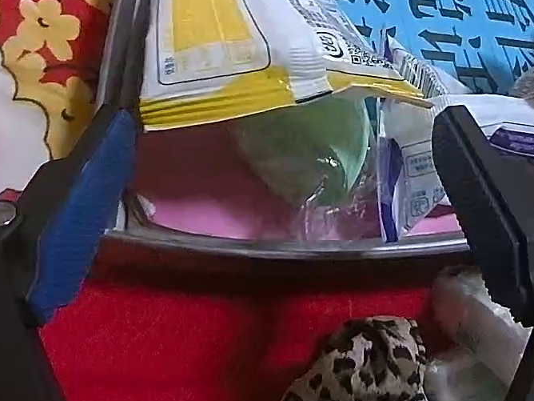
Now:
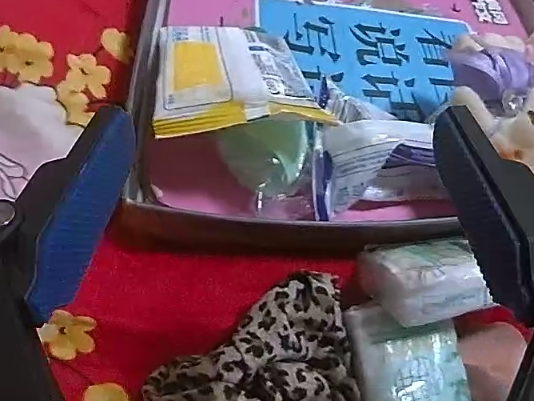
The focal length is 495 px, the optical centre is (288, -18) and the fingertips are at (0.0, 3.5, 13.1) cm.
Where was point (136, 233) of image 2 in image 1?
[129, 275]
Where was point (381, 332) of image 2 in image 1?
[474, 393]
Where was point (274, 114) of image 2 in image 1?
[339, 89]
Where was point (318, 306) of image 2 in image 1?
[398, 376]
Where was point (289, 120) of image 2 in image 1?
[354, 97]
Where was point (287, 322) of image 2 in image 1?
out of view
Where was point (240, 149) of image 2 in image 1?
[275, 143]
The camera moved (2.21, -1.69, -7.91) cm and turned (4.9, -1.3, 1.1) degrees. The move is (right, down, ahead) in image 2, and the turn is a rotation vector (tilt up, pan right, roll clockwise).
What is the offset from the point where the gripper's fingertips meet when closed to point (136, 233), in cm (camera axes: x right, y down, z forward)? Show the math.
Match in image 1: (129, 275)
Lens distortion: significant, but it mostly cancels in the depth
Corrected for the turn = (129, 275) rotated by (-4.9, 1.3, -1.1) degrees = (139, 336)
Shift in y = 336 - 233 = 103 px
Pixels from centre = 336 - (-18) = 354 px
Depth = (focal length * move down - pixels from centre * move ahead) / shift = (495 * (-1.69) - 354 * (-7.91)) / 103 = (-836.55 - (-2800.14)) / 103 = 1963.59 / 103 = 19.1 cm
Right of the camera: about -6.7 cm
Down from the camera: about 11.1 cm
From the fingertips = (right, down, depth) - fingertips = (-6.7, 11.1, 19.1) - (0.0, 3.5, 13.1) = (-6.7, 7.6, 6.0) cm
Is that point where the fingertips would close? no
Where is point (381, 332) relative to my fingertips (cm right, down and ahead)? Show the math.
Match in image 1: (474, 393)
Lens distortion: too large to triangulate
Estimated depth: about 17.3 cm
Right of the camera: about 4.1 cm
Down from the camera: about 15.2 cm
From the fingertips = (right, down, depth) - fingertips = (4.1, 15.2, 17.3) - (0.0, 3.5, 13.1) = (4.1, 11.7, 4.2) cm
Is that point where the fingertips would close? no
